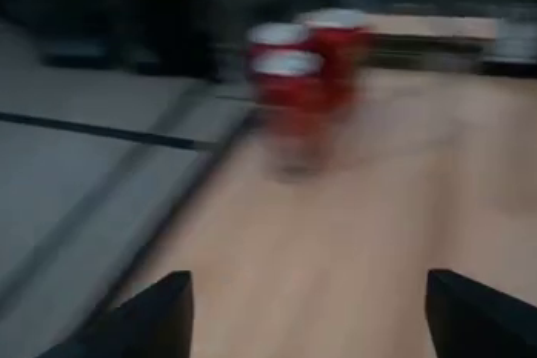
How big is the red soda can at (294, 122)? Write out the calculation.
Physical size ~ 12.7 cm
Edge pixels: (285, 52), (300, 169)
Size in pixels = sqrt((300 - 285)**2 + (169 - 52)**2) = 118 px
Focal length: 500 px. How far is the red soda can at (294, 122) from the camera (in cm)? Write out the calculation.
Distance from the camera = focal length * physical size / size in pixels = 500 * 12.7 / 118 = 53.8 cm
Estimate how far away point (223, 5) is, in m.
3.243
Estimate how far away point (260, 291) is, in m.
0.464
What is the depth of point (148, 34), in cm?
267.9
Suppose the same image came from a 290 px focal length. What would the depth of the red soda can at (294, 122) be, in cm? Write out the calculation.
Distance from the camera = focal length * physical size / size in pixels = 290 * 12.7 / 118 = 31.2 cm
